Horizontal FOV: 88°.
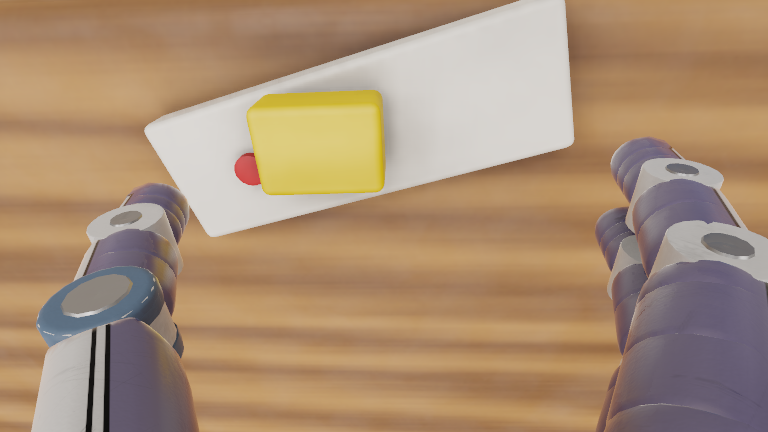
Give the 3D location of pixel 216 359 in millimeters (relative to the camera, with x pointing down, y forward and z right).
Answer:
(111, 310, -129)

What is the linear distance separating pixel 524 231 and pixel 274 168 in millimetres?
152

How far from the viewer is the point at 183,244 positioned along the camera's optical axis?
25.5 cm

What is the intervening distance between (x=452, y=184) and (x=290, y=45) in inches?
4.37

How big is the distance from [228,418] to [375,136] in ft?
1.014

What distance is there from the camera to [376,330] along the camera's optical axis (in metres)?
0.288

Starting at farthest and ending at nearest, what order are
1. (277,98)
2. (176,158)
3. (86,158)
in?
1. (86,158)
2. (176,158)
3. (277,98)

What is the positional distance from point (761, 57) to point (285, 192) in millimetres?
231

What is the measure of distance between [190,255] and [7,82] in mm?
128

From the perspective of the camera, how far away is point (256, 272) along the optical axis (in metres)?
0.265

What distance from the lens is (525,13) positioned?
16.3 centimetres

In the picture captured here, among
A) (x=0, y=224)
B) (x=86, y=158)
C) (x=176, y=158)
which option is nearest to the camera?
(x=176, y=158)

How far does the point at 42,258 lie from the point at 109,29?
0.166m

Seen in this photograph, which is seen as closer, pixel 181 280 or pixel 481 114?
pixel 481 114

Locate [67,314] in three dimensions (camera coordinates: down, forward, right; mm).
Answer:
(18, 74, -58)

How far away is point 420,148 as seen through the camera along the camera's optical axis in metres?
0.194

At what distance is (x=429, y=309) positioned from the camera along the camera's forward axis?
0.907 feet

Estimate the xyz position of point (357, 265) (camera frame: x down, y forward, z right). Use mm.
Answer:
(32, 259, -17)

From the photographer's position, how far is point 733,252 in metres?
0.065

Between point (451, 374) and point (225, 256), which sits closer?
point (225, 256)

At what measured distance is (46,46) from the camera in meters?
0.196

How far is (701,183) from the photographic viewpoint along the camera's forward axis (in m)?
0.089

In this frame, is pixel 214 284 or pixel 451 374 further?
pixel 451 374
